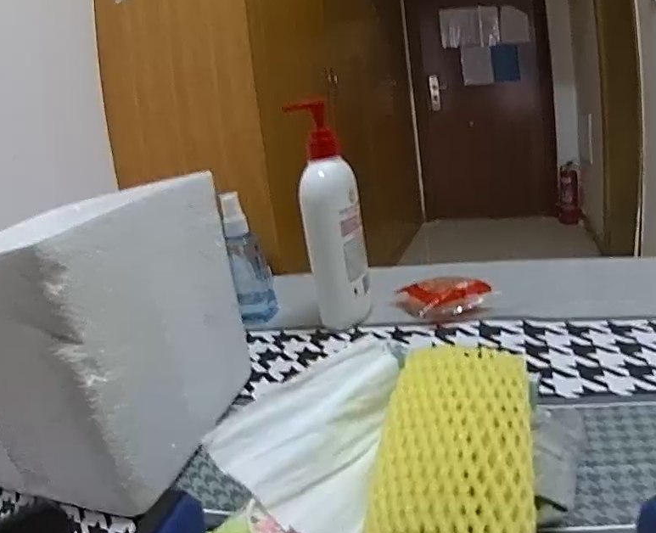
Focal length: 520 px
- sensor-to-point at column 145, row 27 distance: 1516 mm
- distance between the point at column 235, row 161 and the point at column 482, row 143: 2609 mm
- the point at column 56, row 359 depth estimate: 228 mm
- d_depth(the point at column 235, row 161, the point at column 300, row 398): 1310 mm
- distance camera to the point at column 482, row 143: 3683 mm
